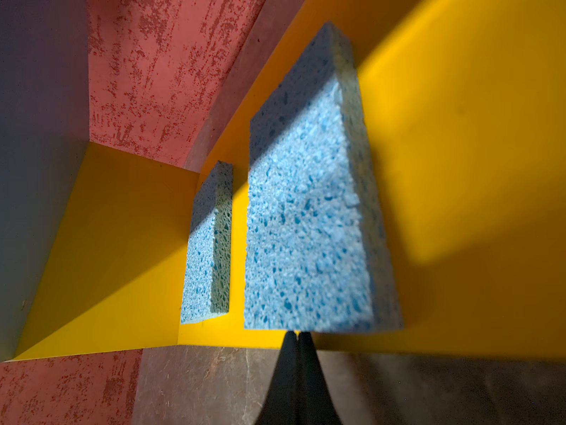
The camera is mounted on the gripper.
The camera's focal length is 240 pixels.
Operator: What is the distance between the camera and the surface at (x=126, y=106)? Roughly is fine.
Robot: Close to 17 inches.
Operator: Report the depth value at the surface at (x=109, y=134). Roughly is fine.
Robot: Estimated at 19 inches.
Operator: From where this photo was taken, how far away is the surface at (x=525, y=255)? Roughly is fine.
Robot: Close to 2 inches.
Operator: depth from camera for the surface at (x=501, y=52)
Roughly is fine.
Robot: It's about 2 inches away.
